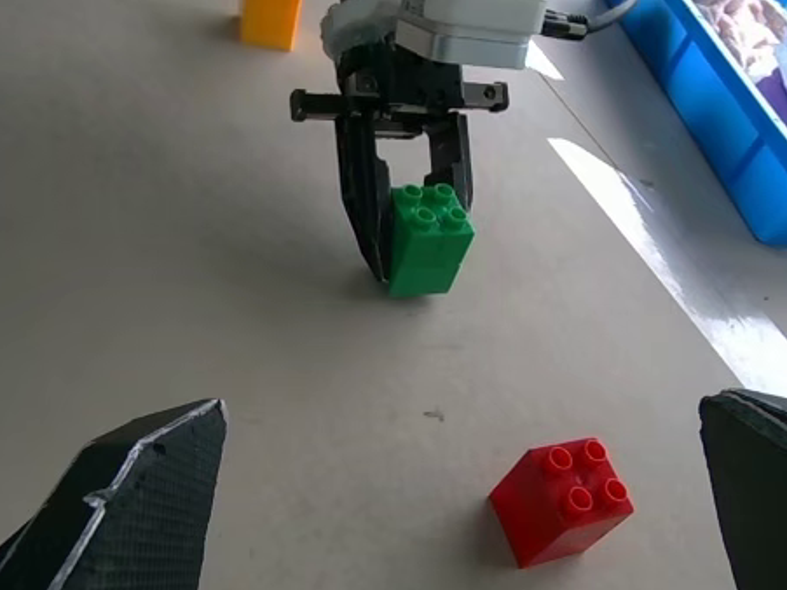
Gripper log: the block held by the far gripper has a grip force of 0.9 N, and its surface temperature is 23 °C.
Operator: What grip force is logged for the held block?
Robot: 0.9 N
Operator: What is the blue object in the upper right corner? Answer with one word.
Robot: Bin
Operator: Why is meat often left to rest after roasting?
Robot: So it keeps its juices when cut
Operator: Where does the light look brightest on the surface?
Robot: In streaks on the right side
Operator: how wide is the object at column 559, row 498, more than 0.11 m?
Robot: no
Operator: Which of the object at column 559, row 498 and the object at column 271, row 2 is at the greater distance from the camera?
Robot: the object at column 271, row 2
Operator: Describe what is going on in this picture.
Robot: A black robot gripper on a white mount is holding a green toy block just above or on a grey surface. A red toy block sits in the foreground, with part of an orange block at the top and a blue bin at the upper right. Dark gripper fingers reach in from the lower left and right edges.
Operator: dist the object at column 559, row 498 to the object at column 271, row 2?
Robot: roughly 0.295 m
